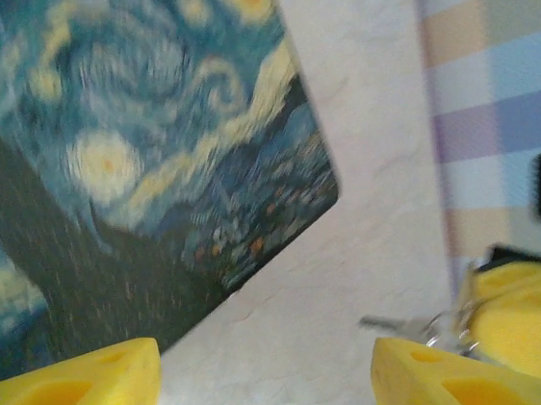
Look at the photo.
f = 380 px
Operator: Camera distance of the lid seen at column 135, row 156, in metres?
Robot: 0.174 m
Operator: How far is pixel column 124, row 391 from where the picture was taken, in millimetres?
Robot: 70 mm
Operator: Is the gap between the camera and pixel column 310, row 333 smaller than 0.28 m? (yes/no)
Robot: no
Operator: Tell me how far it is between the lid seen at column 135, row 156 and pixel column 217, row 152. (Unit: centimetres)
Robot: 4.8 cm
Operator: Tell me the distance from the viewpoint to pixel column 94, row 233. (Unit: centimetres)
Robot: 15.8 cm
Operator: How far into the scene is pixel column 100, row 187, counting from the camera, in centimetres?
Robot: 16.2 cm
